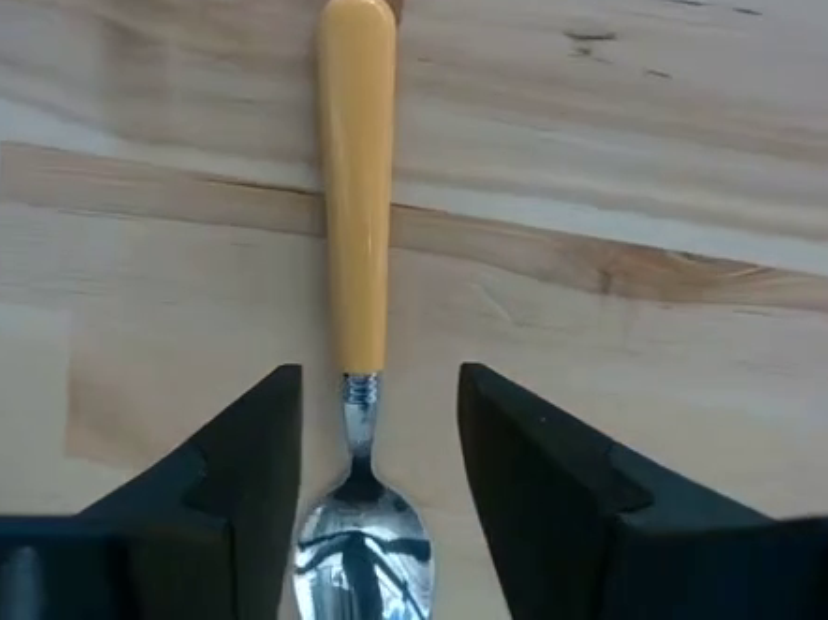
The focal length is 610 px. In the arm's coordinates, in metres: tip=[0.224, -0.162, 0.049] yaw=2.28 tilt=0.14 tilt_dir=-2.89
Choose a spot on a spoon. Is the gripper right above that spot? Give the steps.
Spoon: pixel (362, 302)
Going straight down, the gripper lands at: (356, 308)
Offset right in the picture ≈ 0.001 m
Offset up in the picture ≈ 0.002 m
Picture right, in the arm's axes = (cos(yaw), sin(yaw)) = (cos(2.28), sin(2.28)) = (-0.651, 0.759)
Picture up, in the arm's axes = (-sin(yaw), cos(yaw)) = (-0.759, -0.651)
Move = offset right × picture right + offset up × picture up = 0.001 × (-0.651, 0.759) + 0.002 × (-0.759, -0.651) = (-0.002, -0.001) m
New position = tip + move = (0.224, -0.162) + (-0.002, -0.001) = (0.222, -0.163) m
Length of the move = √((-0.002)² + (-0.001)²) = 0.002 m
Lined up (within 0.02 m)? 0.002 < 0.02, so yes
